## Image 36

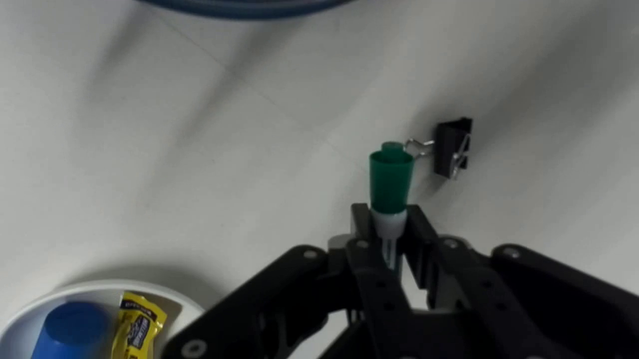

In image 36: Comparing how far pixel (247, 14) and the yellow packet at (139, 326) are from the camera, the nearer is pixel (247, 14).
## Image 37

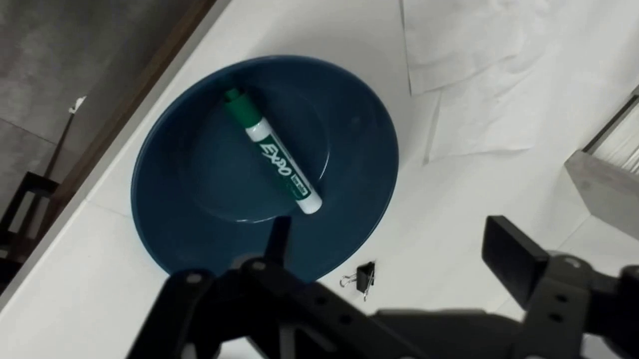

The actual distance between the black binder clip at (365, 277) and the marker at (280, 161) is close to 19.2 cm.
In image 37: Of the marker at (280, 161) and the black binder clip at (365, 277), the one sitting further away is the black binder clip.
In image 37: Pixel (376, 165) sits 27.9 cm from the camera.
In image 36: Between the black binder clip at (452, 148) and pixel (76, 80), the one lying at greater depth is the black binder clip at (452, 148).
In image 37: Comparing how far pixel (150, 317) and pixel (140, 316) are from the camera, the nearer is pixel (150, 317).
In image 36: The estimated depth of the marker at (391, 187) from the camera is 14.6 cm.
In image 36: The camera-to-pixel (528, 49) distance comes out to 20.3 cm.
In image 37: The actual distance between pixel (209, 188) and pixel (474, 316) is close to 22.9 cm.
